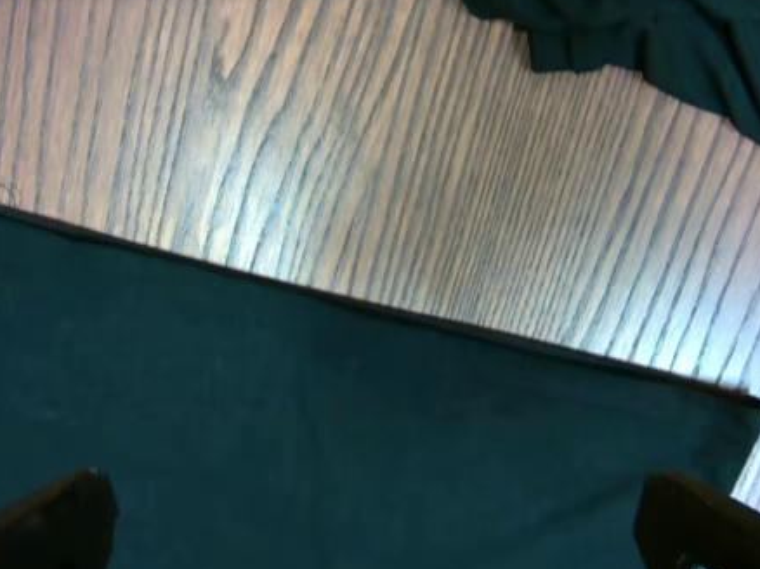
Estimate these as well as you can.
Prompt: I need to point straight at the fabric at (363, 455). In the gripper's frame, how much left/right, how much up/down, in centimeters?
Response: 0.6 centimeters to the left, then 9.6 centimeters down

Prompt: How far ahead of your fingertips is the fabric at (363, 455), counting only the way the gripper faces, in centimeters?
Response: 12.1 centimeters

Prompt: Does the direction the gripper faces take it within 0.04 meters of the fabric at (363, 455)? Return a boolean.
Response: false

